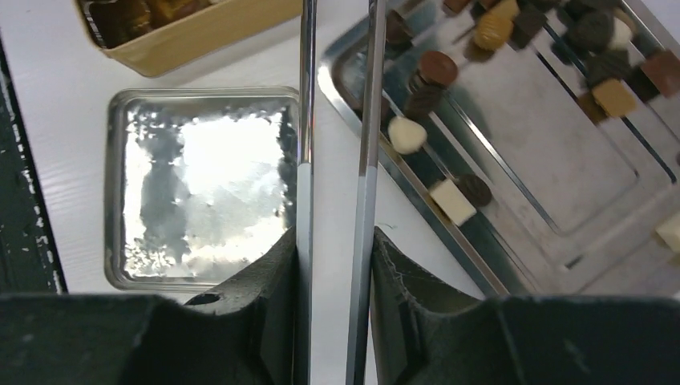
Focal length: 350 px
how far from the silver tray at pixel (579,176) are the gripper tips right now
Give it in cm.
26.4
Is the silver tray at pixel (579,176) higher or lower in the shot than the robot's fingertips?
higher
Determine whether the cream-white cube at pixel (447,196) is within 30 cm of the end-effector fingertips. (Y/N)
Y
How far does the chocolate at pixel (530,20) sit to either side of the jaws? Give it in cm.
16.4 to the right
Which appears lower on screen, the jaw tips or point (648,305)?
point (648,305)
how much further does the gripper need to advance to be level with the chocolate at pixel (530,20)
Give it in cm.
21.6
